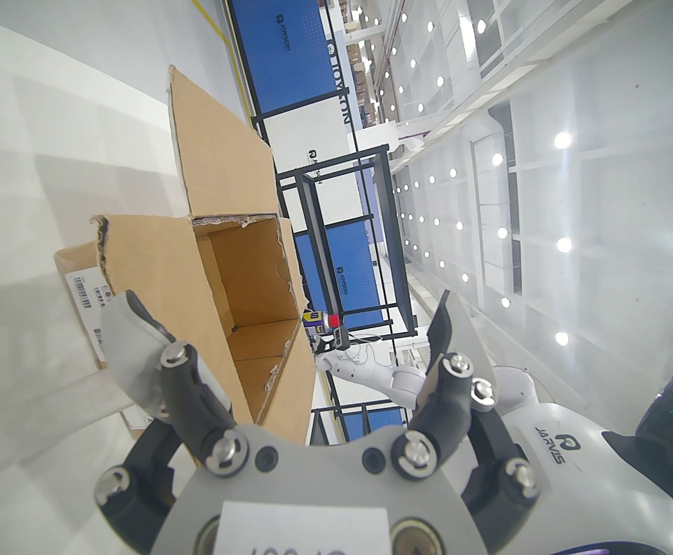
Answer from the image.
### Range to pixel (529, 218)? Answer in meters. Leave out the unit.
4.07

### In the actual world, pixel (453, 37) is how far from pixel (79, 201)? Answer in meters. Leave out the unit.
5.86

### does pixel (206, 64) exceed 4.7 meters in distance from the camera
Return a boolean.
False

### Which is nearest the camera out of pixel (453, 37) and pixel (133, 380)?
pixel (133, 380)

